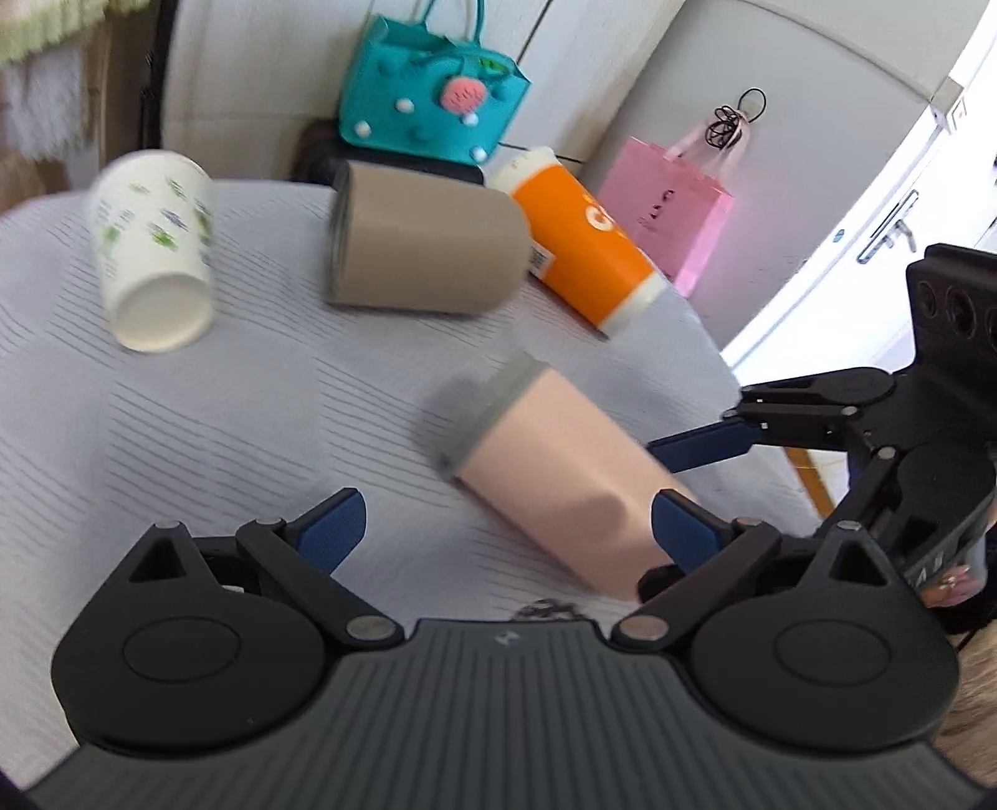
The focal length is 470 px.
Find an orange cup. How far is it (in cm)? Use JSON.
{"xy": [586, 260], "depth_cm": 29.9}
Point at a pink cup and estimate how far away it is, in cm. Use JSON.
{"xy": [534, 448], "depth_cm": 17.1}
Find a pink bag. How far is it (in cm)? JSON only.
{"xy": [673, 206], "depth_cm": 87.6}
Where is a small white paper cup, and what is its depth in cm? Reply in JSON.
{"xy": [150, 206], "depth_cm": 14.8}
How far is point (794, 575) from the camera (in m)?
0.079
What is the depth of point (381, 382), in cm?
22.3
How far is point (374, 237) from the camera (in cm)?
20.0
